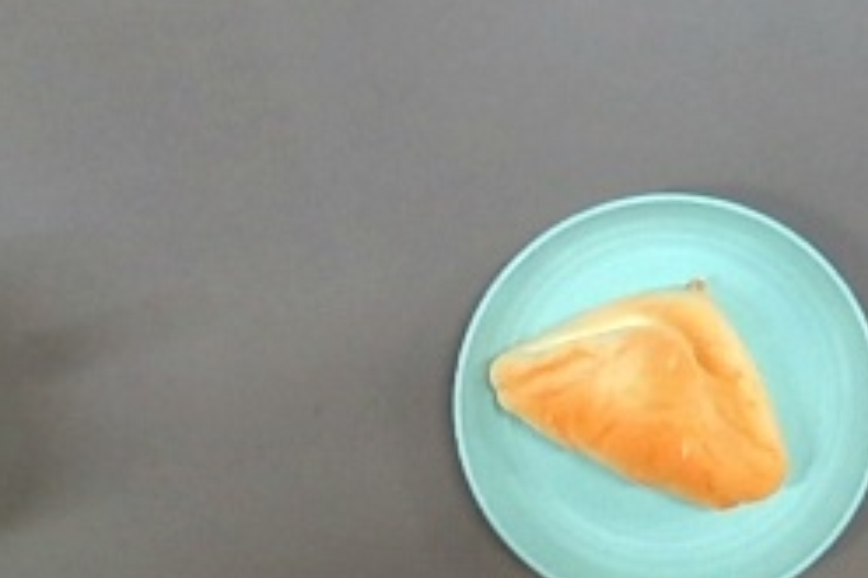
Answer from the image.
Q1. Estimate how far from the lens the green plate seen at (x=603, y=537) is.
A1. 641 mm

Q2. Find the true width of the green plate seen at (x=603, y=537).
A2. 197 mm

